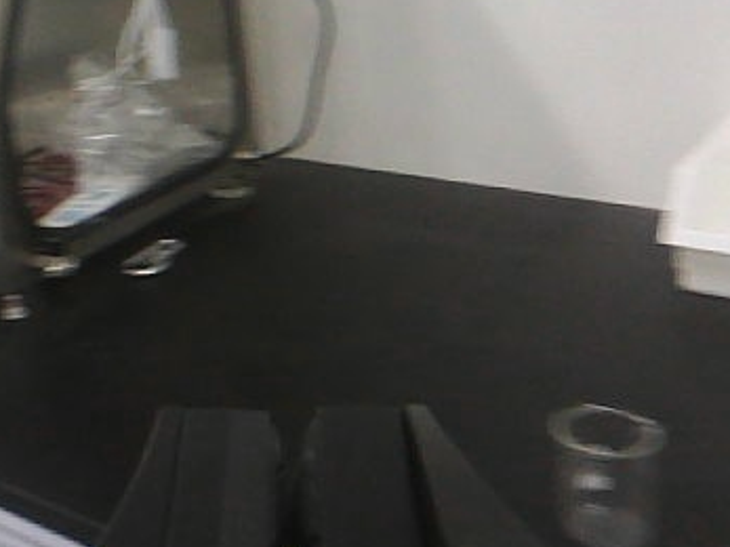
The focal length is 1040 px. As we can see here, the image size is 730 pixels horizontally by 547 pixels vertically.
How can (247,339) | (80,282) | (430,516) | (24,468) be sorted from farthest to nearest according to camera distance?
(80,282) > (247,339) > (24,468) > (430,516)

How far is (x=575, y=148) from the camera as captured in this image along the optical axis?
1.228 m

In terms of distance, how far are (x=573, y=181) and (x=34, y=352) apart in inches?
25.68

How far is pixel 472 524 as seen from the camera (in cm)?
9.8

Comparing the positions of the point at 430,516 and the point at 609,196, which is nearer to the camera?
the point at 430,516

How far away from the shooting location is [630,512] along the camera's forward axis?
25.73 inches

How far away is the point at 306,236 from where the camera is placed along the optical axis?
45.77 inches

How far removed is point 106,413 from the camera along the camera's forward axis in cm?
83.0

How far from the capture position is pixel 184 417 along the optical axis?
0.393ft

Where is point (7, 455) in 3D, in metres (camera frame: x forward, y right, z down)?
(0.780, -0.269, 0.137)

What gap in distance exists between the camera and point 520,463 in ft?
2.455

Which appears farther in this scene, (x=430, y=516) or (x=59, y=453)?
(x=59, y=453)

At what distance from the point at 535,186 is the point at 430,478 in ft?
3.900

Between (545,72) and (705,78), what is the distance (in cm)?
17.5

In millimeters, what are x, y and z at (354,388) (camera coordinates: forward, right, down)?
(849, -9, 93)

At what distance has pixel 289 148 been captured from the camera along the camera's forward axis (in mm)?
1432

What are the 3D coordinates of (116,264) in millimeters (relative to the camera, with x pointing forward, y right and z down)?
(1106, -267, -10)

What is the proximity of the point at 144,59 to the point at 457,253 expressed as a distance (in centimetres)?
40.1

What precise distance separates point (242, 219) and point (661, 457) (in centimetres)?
61.5

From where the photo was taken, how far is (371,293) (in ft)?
3.335

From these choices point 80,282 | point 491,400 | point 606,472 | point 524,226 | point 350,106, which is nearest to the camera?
point 606,472

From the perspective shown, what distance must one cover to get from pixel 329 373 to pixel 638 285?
32.8cm
